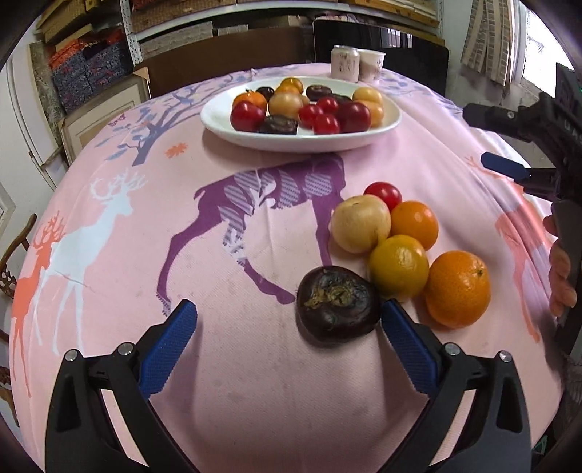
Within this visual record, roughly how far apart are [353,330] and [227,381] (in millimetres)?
72

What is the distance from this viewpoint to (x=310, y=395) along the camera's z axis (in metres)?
0.10

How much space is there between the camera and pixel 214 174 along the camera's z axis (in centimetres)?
20.7

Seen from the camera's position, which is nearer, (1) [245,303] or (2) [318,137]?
(1) [245,303]

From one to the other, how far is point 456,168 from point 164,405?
34.5cm

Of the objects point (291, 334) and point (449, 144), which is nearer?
point (291, 334)

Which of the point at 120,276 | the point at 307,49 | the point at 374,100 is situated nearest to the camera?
the point at 120,276

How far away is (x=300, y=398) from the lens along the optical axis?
0.311 feet

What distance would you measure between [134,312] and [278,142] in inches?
6.86

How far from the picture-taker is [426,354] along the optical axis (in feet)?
0.21

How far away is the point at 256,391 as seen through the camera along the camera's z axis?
3.84 inches

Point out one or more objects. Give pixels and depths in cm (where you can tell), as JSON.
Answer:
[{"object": "white plate", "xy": [218, 120]}, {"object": "pink tablecloth", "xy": [255, 364], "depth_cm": 10.7}]

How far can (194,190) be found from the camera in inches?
7.67

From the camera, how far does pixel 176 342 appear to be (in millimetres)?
87

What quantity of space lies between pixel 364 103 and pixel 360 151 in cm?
7.2

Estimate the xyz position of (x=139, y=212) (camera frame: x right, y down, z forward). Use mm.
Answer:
(-144, -27, 183)

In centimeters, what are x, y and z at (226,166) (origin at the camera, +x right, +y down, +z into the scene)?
(-6.2, -7.5, 21.3)

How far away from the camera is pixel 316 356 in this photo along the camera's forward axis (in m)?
0.11
